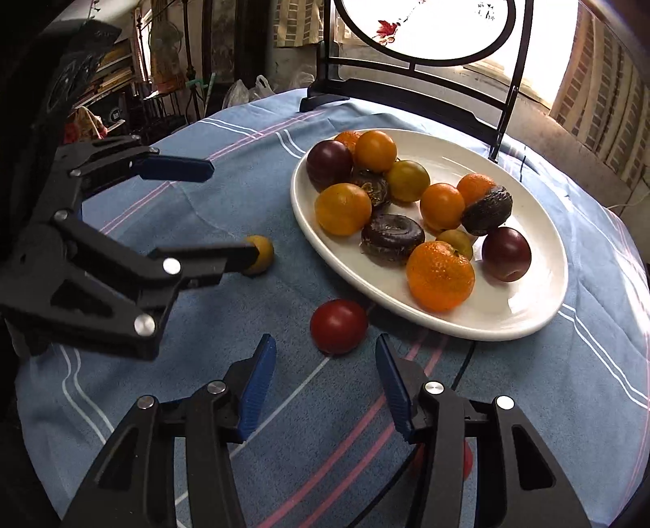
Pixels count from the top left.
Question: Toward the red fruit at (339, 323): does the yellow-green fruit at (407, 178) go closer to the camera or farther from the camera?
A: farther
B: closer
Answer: B

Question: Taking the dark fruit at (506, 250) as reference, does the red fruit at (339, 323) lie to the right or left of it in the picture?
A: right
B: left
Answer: B

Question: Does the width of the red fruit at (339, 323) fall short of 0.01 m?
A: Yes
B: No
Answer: B

